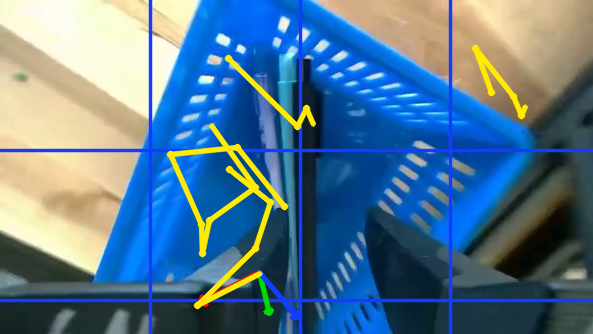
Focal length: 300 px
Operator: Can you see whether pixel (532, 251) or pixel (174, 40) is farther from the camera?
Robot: pixel (532, 251)
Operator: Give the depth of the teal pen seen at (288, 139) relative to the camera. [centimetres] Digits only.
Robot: 12.3
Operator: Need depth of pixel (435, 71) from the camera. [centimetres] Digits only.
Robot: 14.9
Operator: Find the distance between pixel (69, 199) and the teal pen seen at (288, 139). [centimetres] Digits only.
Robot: 12.0
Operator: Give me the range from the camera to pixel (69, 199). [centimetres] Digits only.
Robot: 15.2
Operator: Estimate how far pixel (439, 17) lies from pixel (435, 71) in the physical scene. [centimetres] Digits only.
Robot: 2.5
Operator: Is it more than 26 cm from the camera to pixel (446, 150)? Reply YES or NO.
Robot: NO
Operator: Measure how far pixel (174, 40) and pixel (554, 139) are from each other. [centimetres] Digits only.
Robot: 19.1
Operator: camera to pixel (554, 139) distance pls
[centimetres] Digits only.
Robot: 15.2
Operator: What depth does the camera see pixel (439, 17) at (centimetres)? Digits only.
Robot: 14.1
